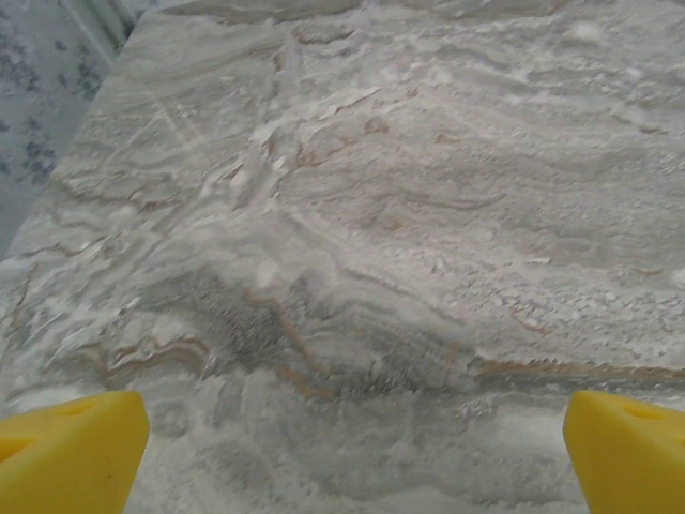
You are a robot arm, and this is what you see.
Give the depth of the spot at pixel 274,97 relative to the camera.
1. 76 millimetres
2. 145 millimetres
3. 277 millimetres
4. 40 millimetres
3. 277 millimetres
Which is nearer to us in this shot, the spot at pixel 248,167 or the spot at pixel 337,221?
1. the spot at pixel 248,167
2. the spot at pixel 337,221
2. the spot at pixel 337,221
Depth of the spot at pixel 424,124 from the viewer?
1. 112 millimetres
2. 233 millimetres
2. 233 millimetres
Can you tell me whether the spot at pixel 199,308 or the spot at pixel 382,81 is closer to the camera?
1. the spot at pixel 382,81
2. the spot at pixel 199,308
2. the spot at pixel 199,308
How far does the spot at pixel 282,475 lie from the point of view of this shot?
1. 316 millimetres
2. 104 millimetres
3. 150 millimetres
4. 218 millimetres
3. 150 millimetres
how far is the spot at pixel 424,124 from the spot at pixel 199,308 in real life
1. 154 millimetres
2. 228 millimetres
3. 339 millimetres
1. 154 millimetres
Based on this photo, what's the distance between the spot at pixel 282,475 and the spot at pixel 248,167?
1. 97 millimetres
2. 57 millimetres
3. 165 millimetres
4. 279 millimetres
3. 165 millimetres
